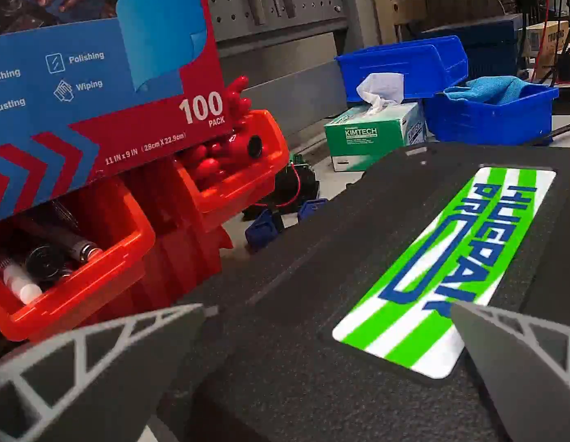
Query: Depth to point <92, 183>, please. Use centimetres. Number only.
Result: 25.6
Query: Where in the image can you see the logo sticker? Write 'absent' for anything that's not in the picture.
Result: <444, 278>
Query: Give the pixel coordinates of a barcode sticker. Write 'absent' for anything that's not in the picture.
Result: absent
